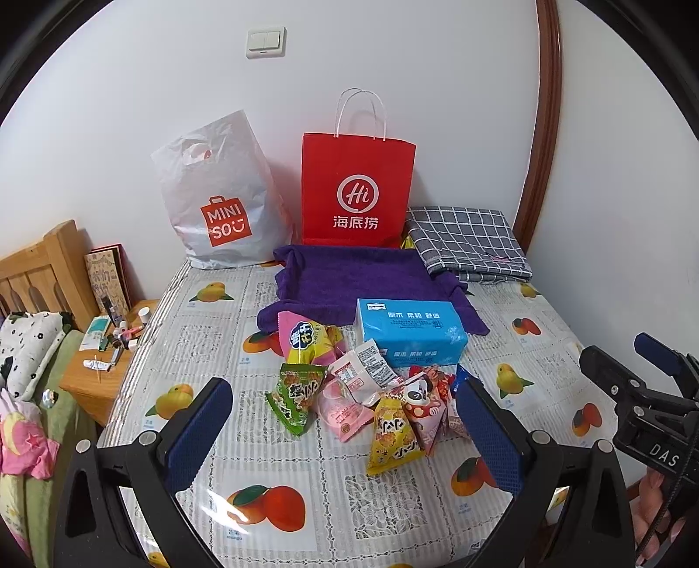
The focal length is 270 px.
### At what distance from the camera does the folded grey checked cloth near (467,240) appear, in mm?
624

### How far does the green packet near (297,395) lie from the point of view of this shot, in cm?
27.4

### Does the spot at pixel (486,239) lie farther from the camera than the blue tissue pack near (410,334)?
yes

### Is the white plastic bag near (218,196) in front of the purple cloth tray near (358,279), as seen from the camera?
yes

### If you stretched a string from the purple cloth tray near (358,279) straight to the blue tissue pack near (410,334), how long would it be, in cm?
21.4

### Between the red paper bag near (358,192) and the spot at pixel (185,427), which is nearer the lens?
spot at pixel (185,427)

